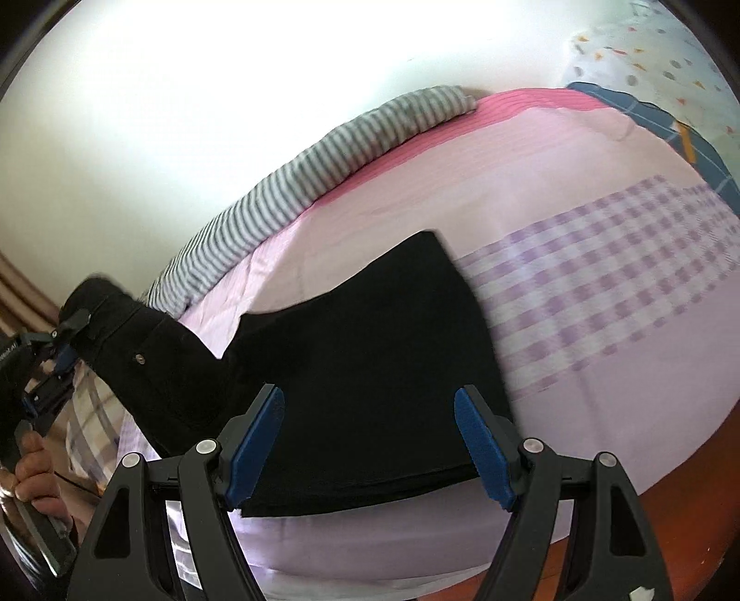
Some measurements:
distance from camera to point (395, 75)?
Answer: 42.1 centimeters or so.
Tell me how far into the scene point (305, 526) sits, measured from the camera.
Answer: Maybe 17.8 centimeters.
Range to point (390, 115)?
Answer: Around 39.3 centimeters.
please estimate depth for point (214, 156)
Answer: Its depth is about 48.8 centimeters.
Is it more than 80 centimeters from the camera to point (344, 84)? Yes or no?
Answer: no
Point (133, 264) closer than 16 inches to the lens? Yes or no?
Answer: no
